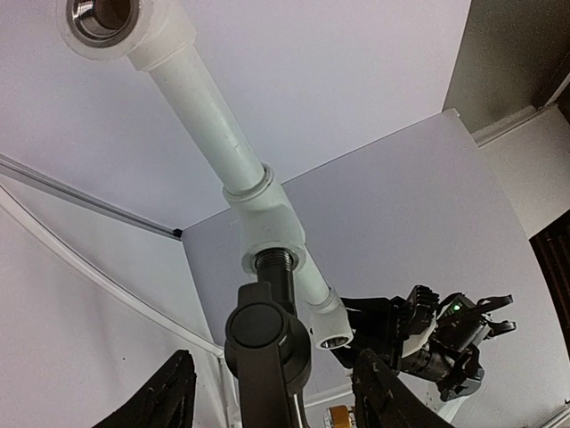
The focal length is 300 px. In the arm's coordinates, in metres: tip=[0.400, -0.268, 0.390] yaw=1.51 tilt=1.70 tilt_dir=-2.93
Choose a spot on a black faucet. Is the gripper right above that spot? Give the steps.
Black faucet: at (267, 333)
Where the gripper would land: (278, 362)
Gap right in the image ≈ -0.017 m
Gap up in the image ≈ -0.010 m, ignoring height (the point only appears above the landing spot because of the viewpoint)
Image right, in the arm's axes = (cos(yaw), sin(yaw)) = (cos(1.51), sin(1.51)) = (0.061, 0.998)
Image up, in the arm's axes = (-sin(yaw), cos(yaw)) = (-0.998, 0.061)
Move = gap right × image right + gap up × image up = -0.017 × (0.061, 0.998) + (-0.010) × (-0.998, 0.061) = (0.009, -0.018) m
Goal = tip + move = (0.400, -0.268) + (0.009, -0.018) = (0.409, -0.286) m
Length of the move = √(0.009² + (-0.018)²) = 0.02012 m
Lined up (within 0.02 m)? 0.02012 ≥ 0.02, so no
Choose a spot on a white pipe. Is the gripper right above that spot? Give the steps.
White pipe: at (209, 116)
Where the gripper would land: (278, 362)
Gap right in the image ≈ -0.094 m
Gap up in the image ≈ 0.059 m
Image right, in the arm's axes = (cos(yaw), sin(yaw)) = (cos(1.51), sin(1.51)) = (0.061, 0.998)
Image up, in the arm's axes = (-sin(yaw), cos(yaw)) = (-0.998, 0.061)
Move = gap right × image right + gap up × image up = -0.094 × (0.061, 0.998) + 0.059 × (-0.998, 0.061) = (-0.065, -0.090) m
Goal = tip + move = (0.400, -0.268) + (-0.065, -0.090) = (0.335, -0.358) m
Length of the move = √((-0.065)² + (-0.090)²) = 0.111 m
Lined up (within 0.02 m)? 0.111 ≥ 0.02, so no
